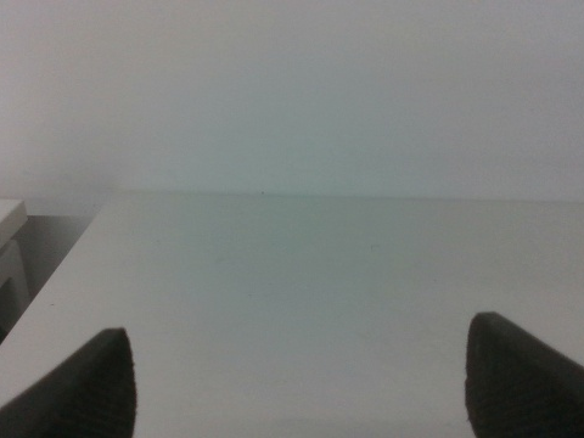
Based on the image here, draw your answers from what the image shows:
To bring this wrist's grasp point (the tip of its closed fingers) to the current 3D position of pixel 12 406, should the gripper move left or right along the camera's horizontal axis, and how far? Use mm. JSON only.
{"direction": "left", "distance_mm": 46}

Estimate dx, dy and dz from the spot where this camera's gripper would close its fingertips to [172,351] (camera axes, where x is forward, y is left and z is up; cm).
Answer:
(28.0, 9.1, -6.6)

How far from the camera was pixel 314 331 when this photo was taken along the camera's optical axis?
420 mm

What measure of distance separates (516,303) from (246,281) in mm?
228

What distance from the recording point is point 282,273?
0.498 metres

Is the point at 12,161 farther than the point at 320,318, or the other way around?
the point at 12,161

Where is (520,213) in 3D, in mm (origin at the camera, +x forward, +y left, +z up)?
(619, -256, 6)

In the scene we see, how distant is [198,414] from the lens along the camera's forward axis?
1.128 feet

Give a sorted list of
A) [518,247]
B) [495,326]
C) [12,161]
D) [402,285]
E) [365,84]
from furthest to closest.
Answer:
[12,161], [365,84], [518,247], [402,285], [495,326]

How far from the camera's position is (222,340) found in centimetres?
41.0

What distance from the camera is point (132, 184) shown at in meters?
0.655

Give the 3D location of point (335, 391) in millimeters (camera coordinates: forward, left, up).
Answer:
(363, -28, -114)

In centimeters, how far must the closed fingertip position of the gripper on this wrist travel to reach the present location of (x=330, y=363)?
28.0

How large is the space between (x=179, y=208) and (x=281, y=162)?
0.128 metres

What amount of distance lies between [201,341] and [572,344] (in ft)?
0.900

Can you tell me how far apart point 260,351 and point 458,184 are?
0.348 metres

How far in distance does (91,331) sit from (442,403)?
0.258 metres

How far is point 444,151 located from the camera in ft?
2.038

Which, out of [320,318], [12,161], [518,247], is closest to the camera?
[320,318]

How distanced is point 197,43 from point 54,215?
0.923ft

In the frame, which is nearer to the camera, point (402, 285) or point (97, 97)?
point (402, 285)

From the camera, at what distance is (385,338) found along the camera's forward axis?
0.413 metres

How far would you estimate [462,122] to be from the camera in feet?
1.987

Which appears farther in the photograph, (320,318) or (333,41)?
(333,41)

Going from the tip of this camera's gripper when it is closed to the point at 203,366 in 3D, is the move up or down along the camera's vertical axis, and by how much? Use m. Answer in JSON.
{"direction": "down", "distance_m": 0.074}

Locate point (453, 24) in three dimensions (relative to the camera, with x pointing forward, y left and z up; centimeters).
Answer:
(56.3, -16.4, 19.7)

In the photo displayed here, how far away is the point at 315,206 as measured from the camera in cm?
63.6
